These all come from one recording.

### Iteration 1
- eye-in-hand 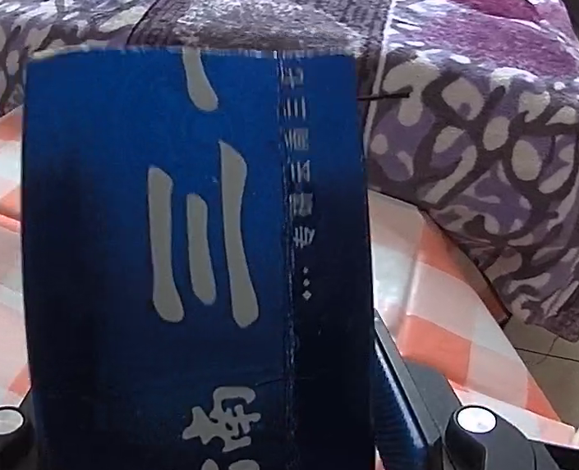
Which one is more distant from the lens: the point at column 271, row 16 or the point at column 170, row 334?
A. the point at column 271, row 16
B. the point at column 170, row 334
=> A. the point at column 271, row 16
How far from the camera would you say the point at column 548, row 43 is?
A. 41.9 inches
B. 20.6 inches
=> B. 20.6 inches

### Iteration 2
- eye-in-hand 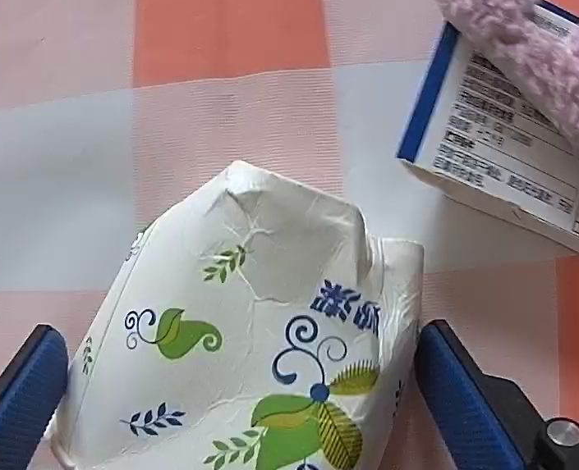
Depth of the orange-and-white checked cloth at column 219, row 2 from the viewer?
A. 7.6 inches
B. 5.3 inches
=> B. 5.3 inches
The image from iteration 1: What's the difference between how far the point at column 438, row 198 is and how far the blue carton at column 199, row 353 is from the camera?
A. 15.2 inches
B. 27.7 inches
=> A. 15.2 inches

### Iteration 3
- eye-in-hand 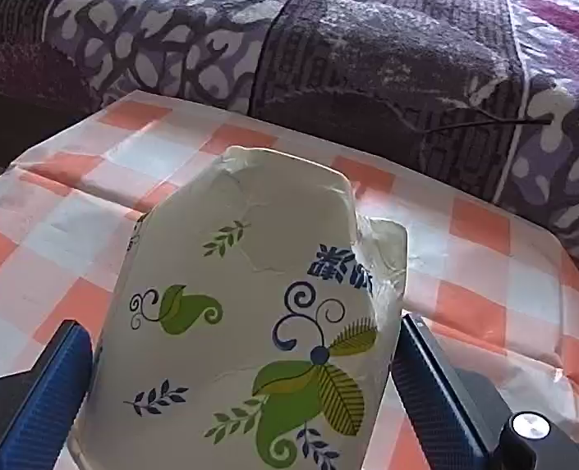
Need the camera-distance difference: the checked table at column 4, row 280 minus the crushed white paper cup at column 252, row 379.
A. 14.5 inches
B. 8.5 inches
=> B. 8.5 inches

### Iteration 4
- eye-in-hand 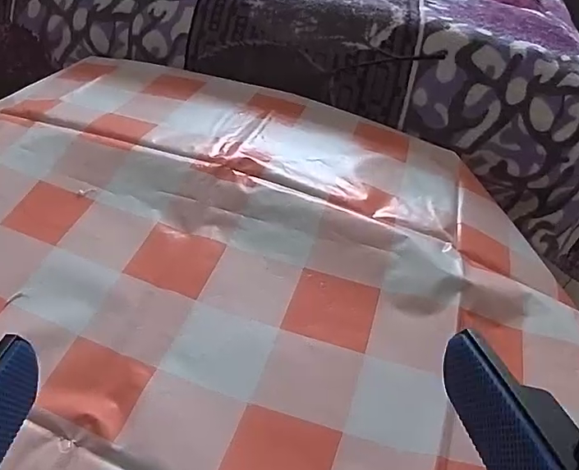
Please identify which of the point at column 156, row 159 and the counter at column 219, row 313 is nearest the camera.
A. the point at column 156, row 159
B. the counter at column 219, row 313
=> B. the counter at column 219, row 313
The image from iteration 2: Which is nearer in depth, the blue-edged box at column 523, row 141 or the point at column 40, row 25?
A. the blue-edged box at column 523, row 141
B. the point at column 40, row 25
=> A. the blue-edged box at column 523, row 141
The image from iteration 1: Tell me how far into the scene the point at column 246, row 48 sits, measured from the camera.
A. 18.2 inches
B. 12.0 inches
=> A. 18.2 inches
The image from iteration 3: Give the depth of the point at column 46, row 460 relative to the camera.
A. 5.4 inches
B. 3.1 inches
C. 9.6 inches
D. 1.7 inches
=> B. 3.1 inches
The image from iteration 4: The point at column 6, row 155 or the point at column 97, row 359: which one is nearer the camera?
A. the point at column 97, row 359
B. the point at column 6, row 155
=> A. the point at column 97, row 359
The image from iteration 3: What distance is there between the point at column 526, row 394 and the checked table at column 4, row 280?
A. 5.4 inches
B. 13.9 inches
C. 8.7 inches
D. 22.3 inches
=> B. 13.9 inches
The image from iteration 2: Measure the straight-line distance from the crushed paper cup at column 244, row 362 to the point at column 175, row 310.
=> 0.7 inches
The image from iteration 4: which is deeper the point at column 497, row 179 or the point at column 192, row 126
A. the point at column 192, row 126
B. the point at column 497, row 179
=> B. the point at column 497, row 179
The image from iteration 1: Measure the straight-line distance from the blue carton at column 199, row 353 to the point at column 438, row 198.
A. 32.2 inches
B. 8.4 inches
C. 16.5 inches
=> C. 16.5 inches
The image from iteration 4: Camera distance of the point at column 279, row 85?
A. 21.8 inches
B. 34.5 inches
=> A. 21.8 inches
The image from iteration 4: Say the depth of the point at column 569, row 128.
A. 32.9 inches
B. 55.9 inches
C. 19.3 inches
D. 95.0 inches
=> C. 19.3 inches
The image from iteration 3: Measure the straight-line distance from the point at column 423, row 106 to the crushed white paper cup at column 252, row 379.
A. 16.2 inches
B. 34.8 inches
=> A. 16.2 inches
